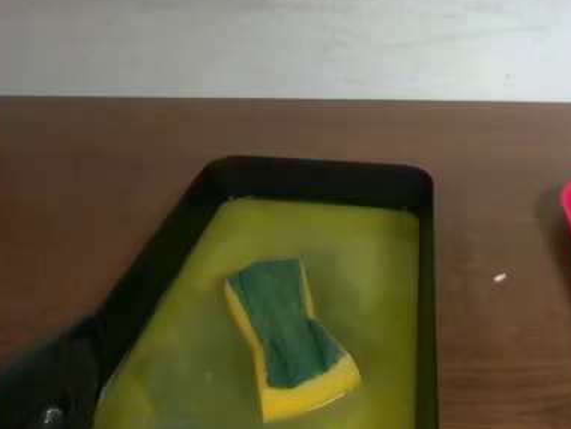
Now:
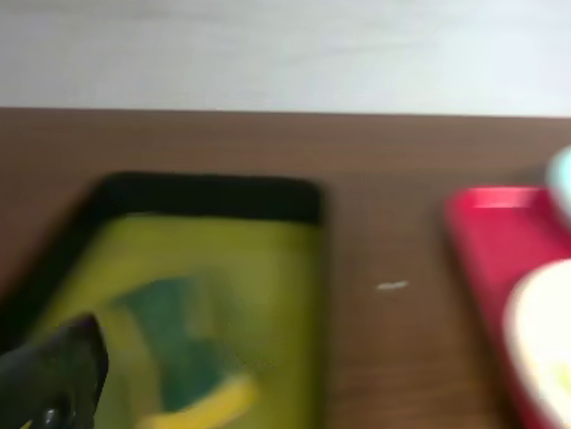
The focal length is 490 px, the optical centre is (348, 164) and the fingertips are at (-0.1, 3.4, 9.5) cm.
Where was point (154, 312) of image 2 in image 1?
[261, 291]
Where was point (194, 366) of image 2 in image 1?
[303, 344]
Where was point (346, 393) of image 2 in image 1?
[455, 383]
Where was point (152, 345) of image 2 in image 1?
[254, 323]
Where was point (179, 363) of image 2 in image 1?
[288, 340]
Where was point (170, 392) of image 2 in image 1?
[278, 368]
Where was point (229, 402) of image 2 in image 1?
[338, 381]
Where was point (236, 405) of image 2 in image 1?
[344, 384]
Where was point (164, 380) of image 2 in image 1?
[268, 356]
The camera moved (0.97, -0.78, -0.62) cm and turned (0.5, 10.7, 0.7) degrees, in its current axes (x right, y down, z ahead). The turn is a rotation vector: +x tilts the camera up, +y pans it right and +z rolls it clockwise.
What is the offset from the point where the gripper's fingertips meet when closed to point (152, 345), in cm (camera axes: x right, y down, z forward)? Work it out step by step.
In image 1: (254, 323)
Lens distortion: small, but the shift is too small to rely on once the turn is undone
Estimated depth ≈ 27.3 cm
Right of the camera = (x − centre x) × depth / focal length = (152 − 348) × 27.3 / 490 = -10.9 cm
Down from the camera = (y − centre y) × depth / focal length = (345 − 164) × 27.3 / 490 = 10.1 cm
Offset = (right, down, depth) − fingertips = (-10.9, 10.1, 27.3) − (-0.1, 3.4, 9.5) = (-10.8, 6.7, 17.8) cm
Between the fingers? no
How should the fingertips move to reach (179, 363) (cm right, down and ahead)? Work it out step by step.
In image 1: (288, 340)
Lens distortion: small
With the camera's turn undone = (288, 340) rotated by (-0.5, -10.7, -0.7) degrees = (194, 354)
Shift in x = 194 − 179 = 15 px
Pixels from centre = 194 − 348 = -154 px
Depth = (focal length × move right − pixels from centre × move ahead) / shift = (490 × 0.97 − (-154) × (-0.62)) / 15 = (475.3 − 95.48) / 15 = 379.82 / 15 = 25.3 cm
Right of the camera = (x − centre x) × depth / focal length = (179 − 348) × 25.3 / 490 = -8.7 cm
Down from the camera = (y − centre y) × depth / focal length = (363 − 164) × 25.3 / 490 = 10.3 cm
Offset = (right, down, depth) − fingertips = (-8.7, 10.3, 25.3) − (-0.1, 3.4, 9.5) = (-8.6, 6.9, 15.8) cm
Between the fingers? no
